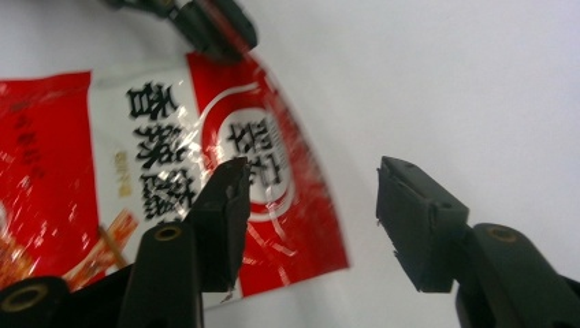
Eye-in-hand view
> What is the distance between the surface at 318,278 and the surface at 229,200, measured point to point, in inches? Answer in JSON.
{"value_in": 4.3}
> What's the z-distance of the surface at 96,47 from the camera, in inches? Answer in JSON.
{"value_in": 7.7}
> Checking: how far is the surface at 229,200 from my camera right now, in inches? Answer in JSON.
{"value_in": 2.9}
